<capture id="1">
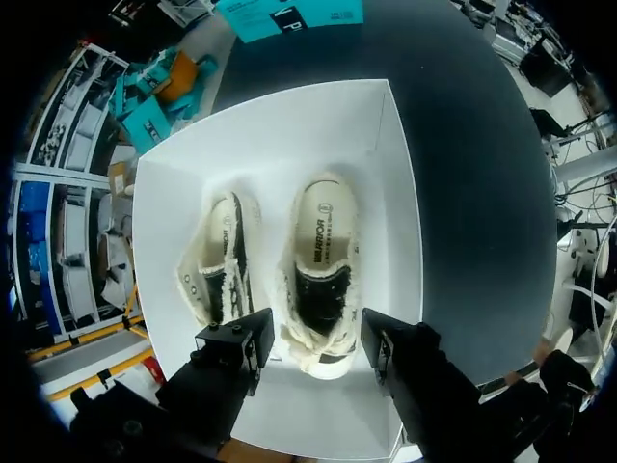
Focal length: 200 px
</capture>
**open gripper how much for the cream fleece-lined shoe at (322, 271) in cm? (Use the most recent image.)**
7.8 cm.

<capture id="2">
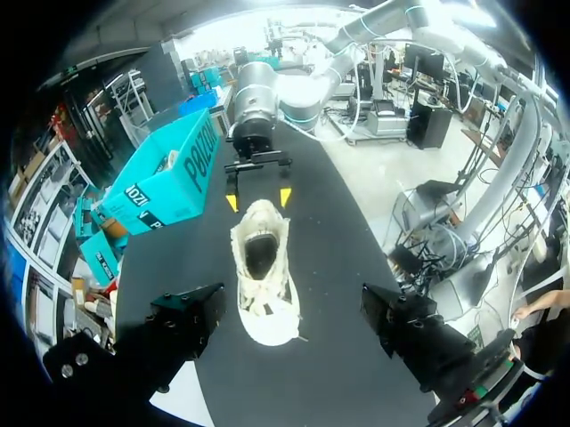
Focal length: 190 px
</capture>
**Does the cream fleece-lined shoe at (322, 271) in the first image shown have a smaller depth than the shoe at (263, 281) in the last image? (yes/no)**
Yes.

